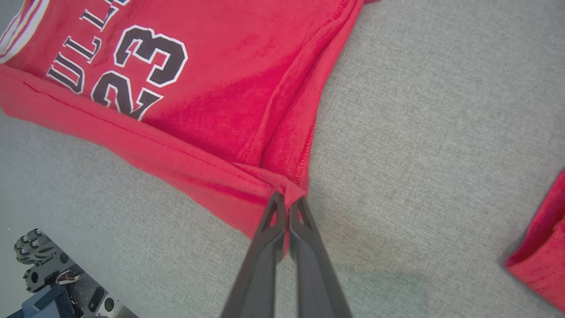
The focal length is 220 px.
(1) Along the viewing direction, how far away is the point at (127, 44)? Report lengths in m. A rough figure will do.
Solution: Approximately 0.19 metres.
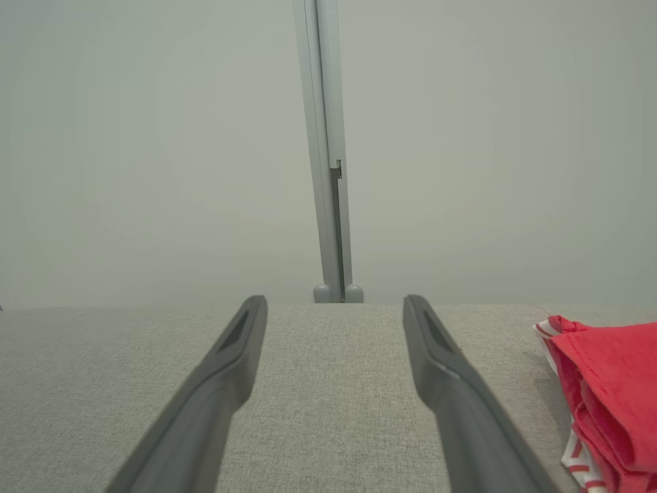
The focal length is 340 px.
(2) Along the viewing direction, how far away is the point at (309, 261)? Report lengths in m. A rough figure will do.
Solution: Approximately 0.73 metres.
